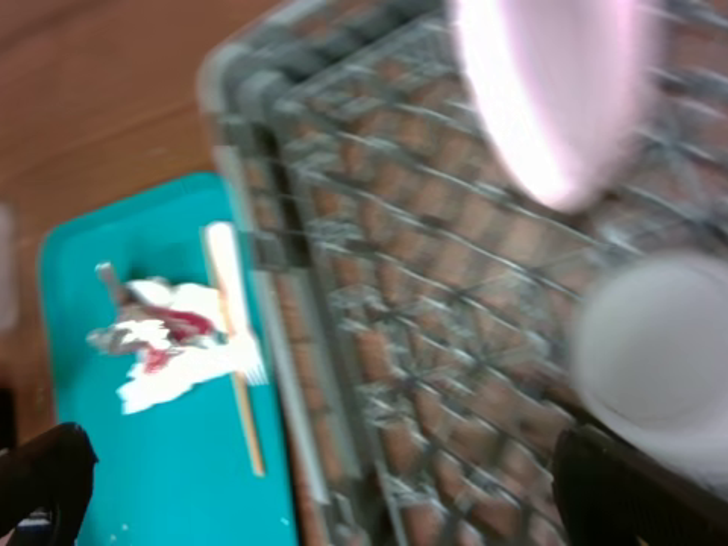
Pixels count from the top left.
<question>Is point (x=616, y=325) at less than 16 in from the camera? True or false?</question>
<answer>True.</answer>
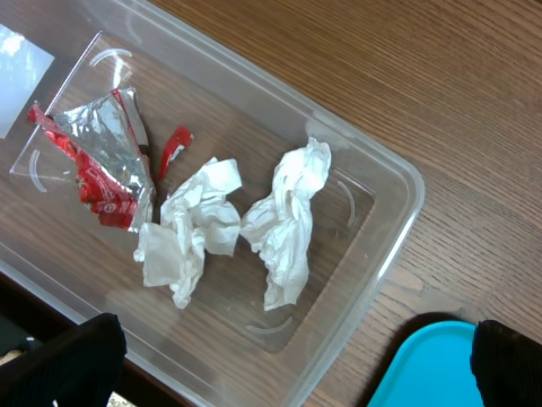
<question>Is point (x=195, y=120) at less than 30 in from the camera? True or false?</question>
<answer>True.</answer>
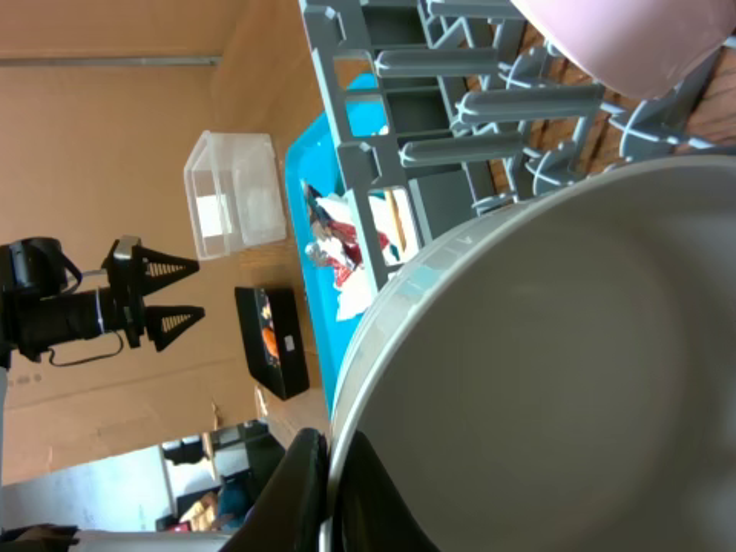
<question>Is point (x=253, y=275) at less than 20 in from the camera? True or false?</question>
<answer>False.</answer>
